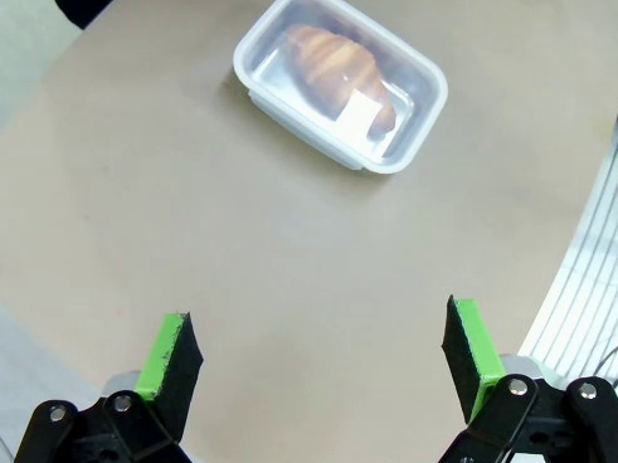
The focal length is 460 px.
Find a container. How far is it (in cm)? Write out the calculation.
Position in the image: (320, 67)
Edge pixels: (254, 24), (424, 137)
Span in the image = sqrt((424 - 254)^2 + (137 - 24)^2) = 204 px
Actual span ≈ 19.5 cm
Depth = focal length * actual span / span in the image = 460 * 19.5 / 204 = 44.0 cm
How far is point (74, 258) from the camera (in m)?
0.40
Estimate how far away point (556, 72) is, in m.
0.54
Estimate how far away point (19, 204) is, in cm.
39.7
